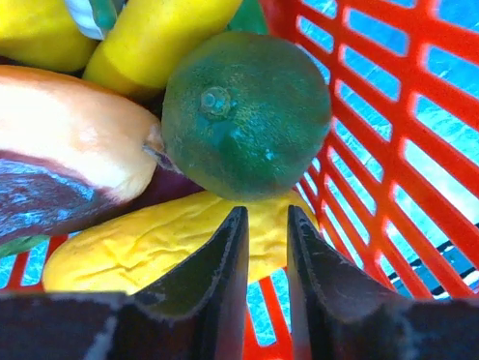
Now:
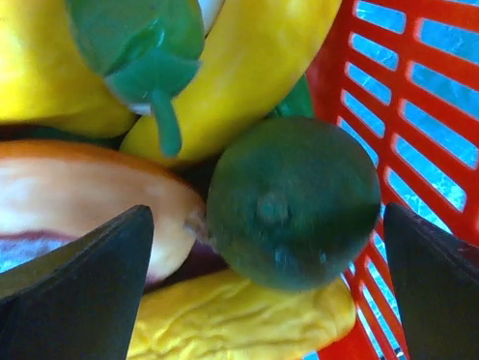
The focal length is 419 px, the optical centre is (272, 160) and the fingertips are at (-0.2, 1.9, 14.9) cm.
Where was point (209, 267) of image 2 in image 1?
[174, 192]
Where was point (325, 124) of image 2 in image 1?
[275, 38]
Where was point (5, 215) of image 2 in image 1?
out of view
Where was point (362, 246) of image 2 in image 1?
[314, 153]
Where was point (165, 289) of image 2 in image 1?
[134, 212]
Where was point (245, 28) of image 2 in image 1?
out of view
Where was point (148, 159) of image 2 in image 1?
[107, 87]
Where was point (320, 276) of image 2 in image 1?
[272, 175]
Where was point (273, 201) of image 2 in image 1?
[215, 92]
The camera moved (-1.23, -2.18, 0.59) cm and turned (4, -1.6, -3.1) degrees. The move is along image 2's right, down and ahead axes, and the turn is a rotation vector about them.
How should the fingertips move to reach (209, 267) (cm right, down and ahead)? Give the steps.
In image 1: (174, 192)
Lens distortion: small
Corrected for the turn = (174, 192) rotated by (-4, 1.6, 3.1) degrees = (183, 216)
Parallax in y = 216 - 267 = -51 px
Pixels from centre = 216 - 160 = 56 px
Depth = (focal length * move down - pixels from centre * move ahead) / parallax = (419 * (-2.18) - 56 * 0.59) / (-51) = (-913.42 - 33.04) / (-51) = -946.46 / (-51) = 18.6 cm
Right of the camera = (x - centre x) * depth / focal length = (209 - 272) * 18.6 / 419 = -2.8 cm
Down from the camera = (y - centre y) * depth / focal length = (267 - 160) * 18.6 / 419 = 4.7 cm
From the fingertips = (right, down, depth) - fingertips = (-2.8, 4.7, 18.6) - (-0.2, 1.9, 14.9) = (-2.6, 2.8, 3.7) cm
Between the fingers? no
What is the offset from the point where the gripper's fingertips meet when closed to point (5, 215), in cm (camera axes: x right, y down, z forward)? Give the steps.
In image 1: out of view, so can't triangulate
Depth ~ 13.1 cm
Right of the camera = (x - centre x) * depth / focal length = (5 - 272) * 13.1 / 419 = -8.3 cm
Down from the camera = (y - centre y) * depth / focal length = (215 - 160) * 13.1 / 419 = 1.7 cm
From the fingertips = (right, down, depth) - fingertips = (-8.3, 1.7, 13.1) - (-0.2, 1.9, 14.9) = (-8.1, -0.2, -1.8) cm
Between the fingers? no
